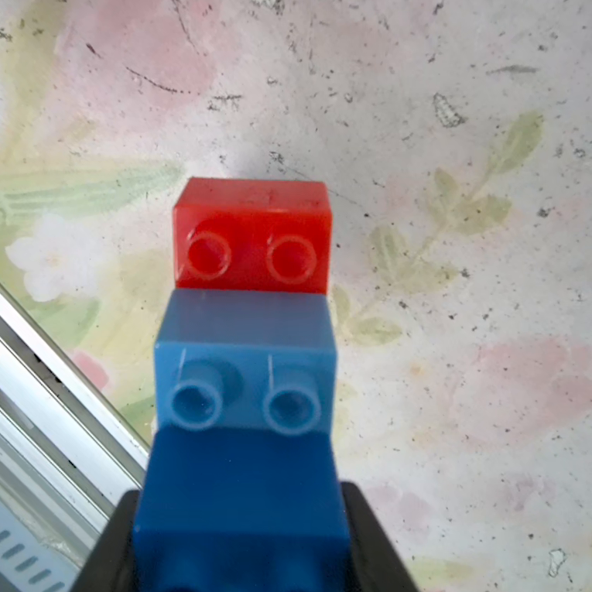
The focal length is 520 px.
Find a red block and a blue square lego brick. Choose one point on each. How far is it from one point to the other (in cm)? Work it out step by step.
Red block: pixel (251, 228), depth: about 10.4 cm
Blue square lego brick: pixel (246, 348), depth: about 8.9 cm
Offset across the image: about 1.9 cm
Depth offset = 10.4 - 8.9 = 1.5 cm
Total distance = sqrt(offset across the image^2 + depth offset^2) = sqrt(1.9^2 + 1.5^2) = 2.4 cm
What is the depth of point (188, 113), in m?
0.213
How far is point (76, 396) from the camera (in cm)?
26.5
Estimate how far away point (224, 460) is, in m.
0.087
